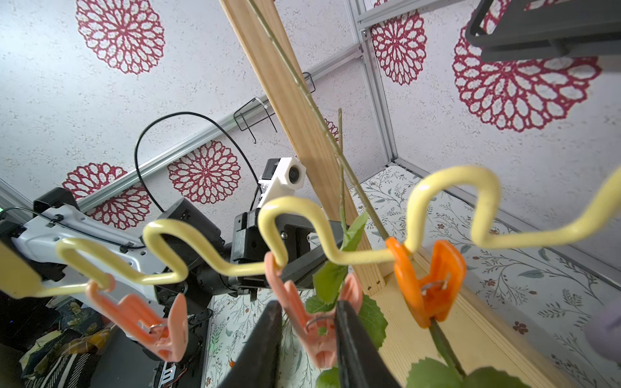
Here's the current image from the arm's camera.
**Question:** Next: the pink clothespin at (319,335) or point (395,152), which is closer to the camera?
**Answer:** the pink clothespin at (319,335)

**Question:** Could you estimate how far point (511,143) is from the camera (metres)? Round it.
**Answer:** 0.41 metres

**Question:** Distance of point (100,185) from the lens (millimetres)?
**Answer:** 620 millimetres

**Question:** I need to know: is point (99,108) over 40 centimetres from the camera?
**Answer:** yep

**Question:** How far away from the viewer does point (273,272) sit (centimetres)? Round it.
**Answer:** 9 centimetres

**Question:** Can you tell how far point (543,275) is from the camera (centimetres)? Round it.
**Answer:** 36 centimetres

